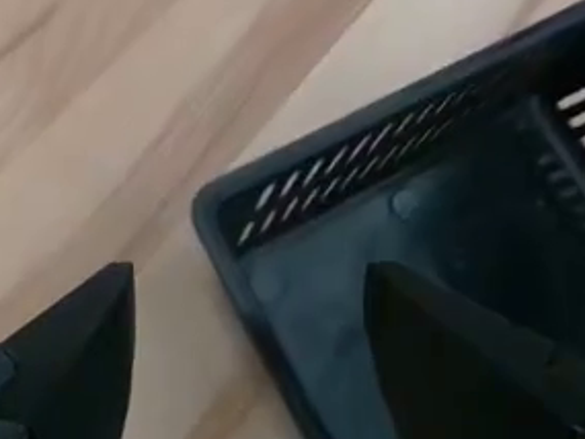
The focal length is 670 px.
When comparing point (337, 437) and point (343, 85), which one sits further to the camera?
point (343, 85)

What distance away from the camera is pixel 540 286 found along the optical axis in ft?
0.712

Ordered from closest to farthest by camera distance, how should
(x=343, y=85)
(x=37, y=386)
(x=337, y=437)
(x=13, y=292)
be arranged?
(x=37, y=386)
(x=13, y=292)
(x=337, y=437)
(x=343, y=85)

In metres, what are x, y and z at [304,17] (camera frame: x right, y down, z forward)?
(0.003, -0.065, 0.212)

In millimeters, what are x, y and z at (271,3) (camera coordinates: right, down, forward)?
(-7, -69, 210)

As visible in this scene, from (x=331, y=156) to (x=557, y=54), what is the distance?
82 millimetres

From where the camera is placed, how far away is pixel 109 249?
0.174 meters

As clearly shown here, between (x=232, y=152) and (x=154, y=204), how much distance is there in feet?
0.092

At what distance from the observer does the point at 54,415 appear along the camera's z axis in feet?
0.204

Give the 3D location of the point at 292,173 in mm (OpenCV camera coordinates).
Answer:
(-1, -10, 145)

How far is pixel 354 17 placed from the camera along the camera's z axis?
0.717ft

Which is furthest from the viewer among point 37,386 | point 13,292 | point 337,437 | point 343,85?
point 343,85

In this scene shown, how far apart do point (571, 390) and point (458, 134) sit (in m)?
0.152

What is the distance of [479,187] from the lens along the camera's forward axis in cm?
21.8

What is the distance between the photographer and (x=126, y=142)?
0.599 feet

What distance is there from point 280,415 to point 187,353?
29 millimetres

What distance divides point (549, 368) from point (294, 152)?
0.077m

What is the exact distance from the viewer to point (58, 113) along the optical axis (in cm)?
17.8

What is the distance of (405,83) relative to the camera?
21.9 cm

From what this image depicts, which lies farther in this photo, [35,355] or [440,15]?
[440,15]

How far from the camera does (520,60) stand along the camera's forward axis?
0.175 metres

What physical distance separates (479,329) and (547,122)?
16.0 centimetres
